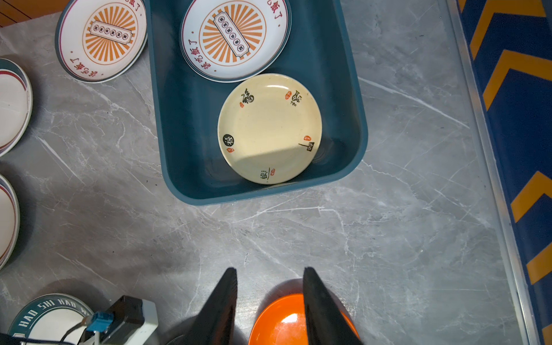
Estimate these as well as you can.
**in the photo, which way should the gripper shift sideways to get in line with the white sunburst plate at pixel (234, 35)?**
left

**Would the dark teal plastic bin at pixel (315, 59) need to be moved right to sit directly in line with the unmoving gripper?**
no

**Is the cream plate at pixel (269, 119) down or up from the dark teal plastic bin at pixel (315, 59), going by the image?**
down

